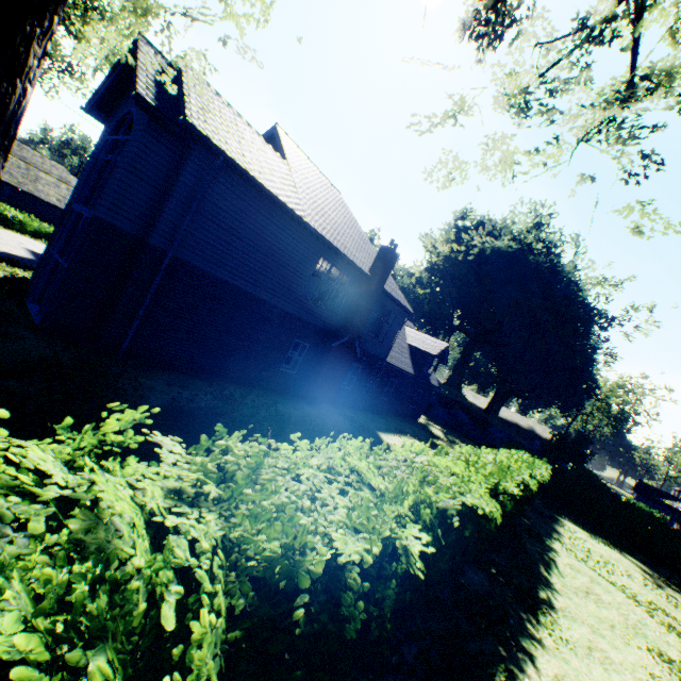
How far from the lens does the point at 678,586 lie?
17.5 meters

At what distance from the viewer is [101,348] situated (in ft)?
32.8

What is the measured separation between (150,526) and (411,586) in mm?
4310

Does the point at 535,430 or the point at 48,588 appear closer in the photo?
the point at 48,588

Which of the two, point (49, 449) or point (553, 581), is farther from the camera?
point (553, 581)

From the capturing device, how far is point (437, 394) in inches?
1670

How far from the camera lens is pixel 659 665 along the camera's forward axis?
8852 millimetres

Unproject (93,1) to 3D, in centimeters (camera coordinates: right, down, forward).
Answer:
(-252, -345, 347)

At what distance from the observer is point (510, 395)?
216ft

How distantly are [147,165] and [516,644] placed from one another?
1421 cm

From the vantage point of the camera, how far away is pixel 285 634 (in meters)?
2.95

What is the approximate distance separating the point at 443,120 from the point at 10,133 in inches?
204

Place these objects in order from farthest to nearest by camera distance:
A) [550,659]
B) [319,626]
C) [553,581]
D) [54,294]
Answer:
[553,581], [54,294], [550,659], [319,626]

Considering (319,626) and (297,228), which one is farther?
(297,228)

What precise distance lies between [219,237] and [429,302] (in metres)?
44.9

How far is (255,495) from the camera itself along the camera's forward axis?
8.43 feet

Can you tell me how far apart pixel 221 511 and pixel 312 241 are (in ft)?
41.9

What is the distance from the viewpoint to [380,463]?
5445mm

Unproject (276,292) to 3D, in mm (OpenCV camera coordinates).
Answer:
(-2600, -1955, 13750)

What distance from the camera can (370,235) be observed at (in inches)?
2825

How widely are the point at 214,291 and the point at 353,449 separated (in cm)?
836

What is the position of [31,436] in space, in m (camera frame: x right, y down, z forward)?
(-5.21, 1.62, 5.74)

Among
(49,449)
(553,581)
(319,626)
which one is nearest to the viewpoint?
(49,449)
